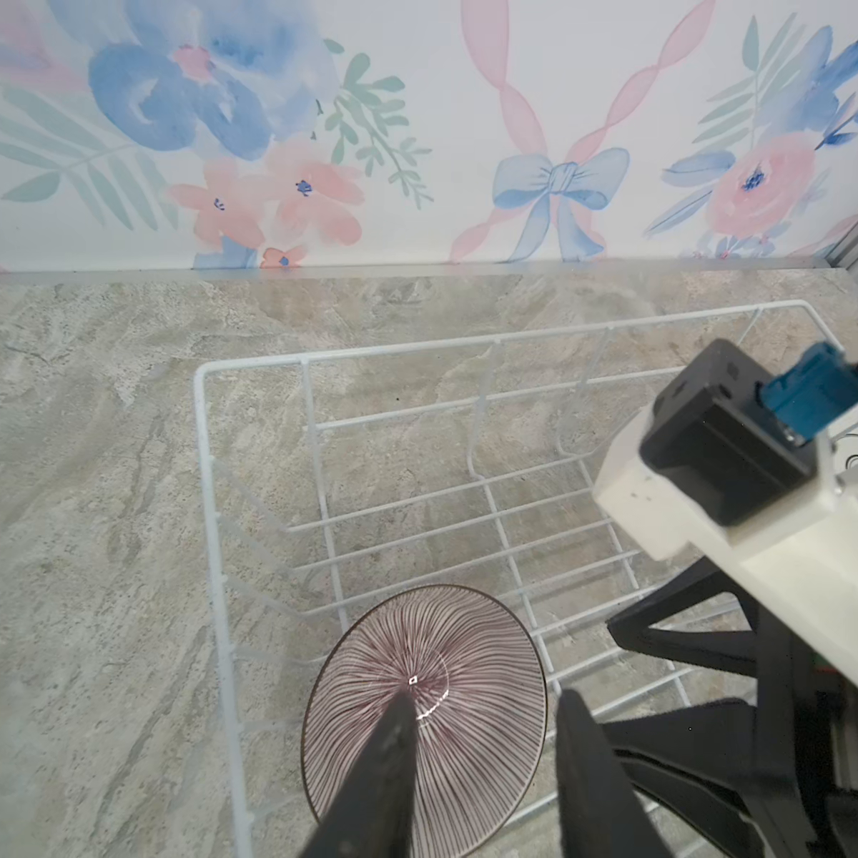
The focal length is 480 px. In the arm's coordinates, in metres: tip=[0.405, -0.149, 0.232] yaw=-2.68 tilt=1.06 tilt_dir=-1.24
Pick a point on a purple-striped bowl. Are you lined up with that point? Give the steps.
Purple-striped bowl: at (442, 641)
Going straight down, the gripper lands at: (394, 758)
Offset right in the image ≈ 0.015 m
Offset up in the image ≈ 0.046 m
Image right, in the arm's axes = (cos(yaw), sin(yaw)) = (cos(-2.68), sin(-2.68)) = (-0.895, -0.445)
Image up, in the arm's axes = (-sin(yaw), cos(yaw)) = (0.445, -0.895)
Move = offset right × image right + offset up × image up = 0.015 × (-0.895, -0.445) + 0.046 × (0.445, -0.895) = (0.007, -0.048) m
New position = tip + move = (0.405, -0.149) + (0.007, -0.048) = (0.412, -0.197) m
Length of the move = √(0.007² + (-0.048)²) = 0.049 m
Lined up (within 0.02 m)? 0.049 ≥ 0.02, so no
